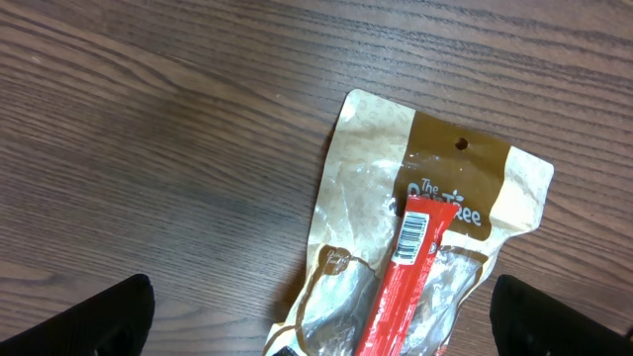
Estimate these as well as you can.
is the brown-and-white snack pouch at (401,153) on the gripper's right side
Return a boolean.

true

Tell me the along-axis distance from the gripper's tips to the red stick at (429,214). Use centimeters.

around 9.1 centimeters

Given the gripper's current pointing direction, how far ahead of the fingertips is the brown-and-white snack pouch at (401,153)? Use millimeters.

around 115 millimeters

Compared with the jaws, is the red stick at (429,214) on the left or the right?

right

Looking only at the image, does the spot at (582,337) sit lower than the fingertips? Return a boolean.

true

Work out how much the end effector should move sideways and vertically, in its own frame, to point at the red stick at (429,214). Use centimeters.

6.7 centimeters right, then 3.0 centimeters down

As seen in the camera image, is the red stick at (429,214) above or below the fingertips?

above

